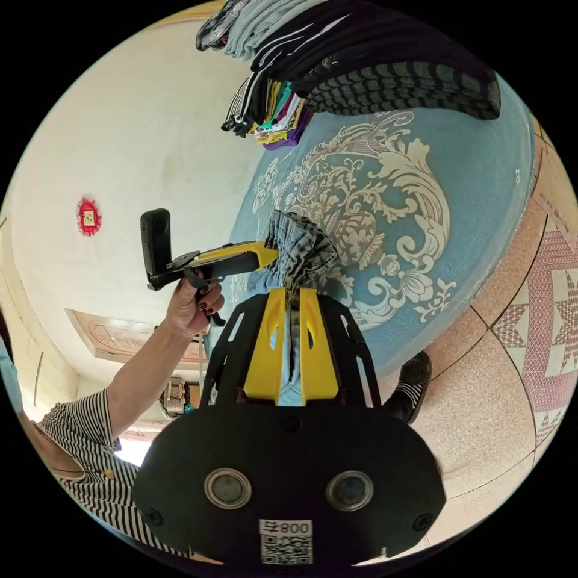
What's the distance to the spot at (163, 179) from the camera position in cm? 60.3 centimeters.
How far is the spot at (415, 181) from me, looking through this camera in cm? It's about 11.7 centimeters away.
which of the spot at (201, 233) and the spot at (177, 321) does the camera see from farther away Looks like the spot at (201, 233).
